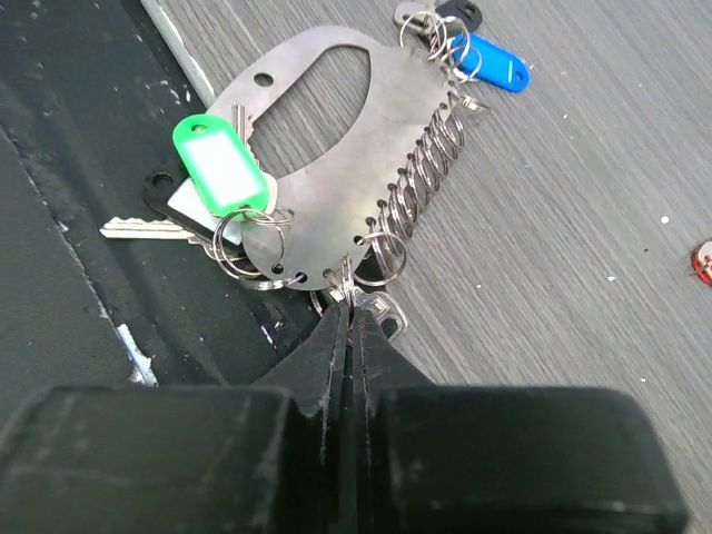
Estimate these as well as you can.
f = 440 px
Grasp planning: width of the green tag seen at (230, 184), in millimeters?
About 22mm, judging by the image.
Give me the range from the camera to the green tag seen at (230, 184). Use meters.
Looks like 0.150m.
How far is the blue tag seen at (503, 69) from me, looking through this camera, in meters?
Close to 0.231m.
